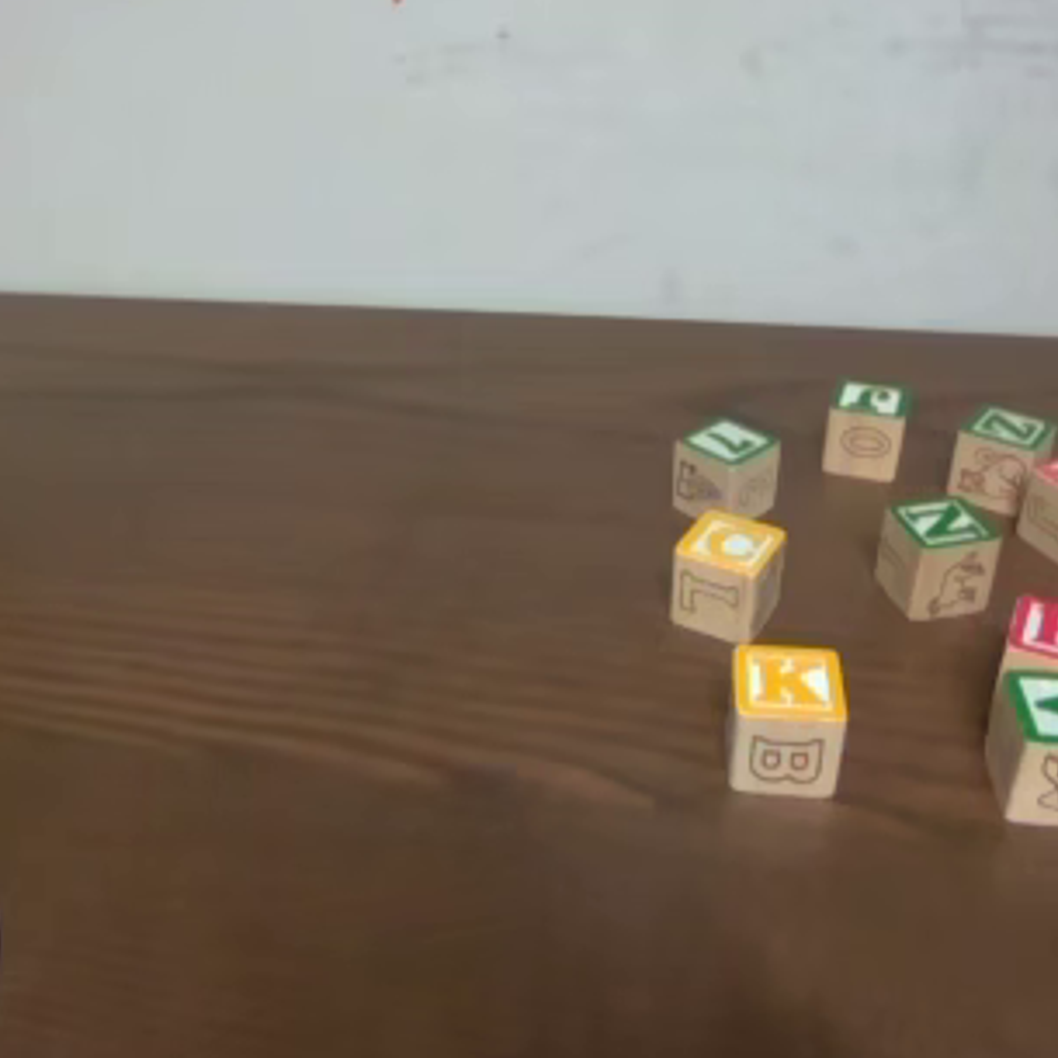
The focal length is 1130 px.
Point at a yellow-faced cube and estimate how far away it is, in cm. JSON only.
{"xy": [789, 692], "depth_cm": 31.3}
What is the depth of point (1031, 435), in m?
0.434
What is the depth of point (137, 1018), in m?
0.266
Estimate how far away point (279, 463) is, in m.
0.494
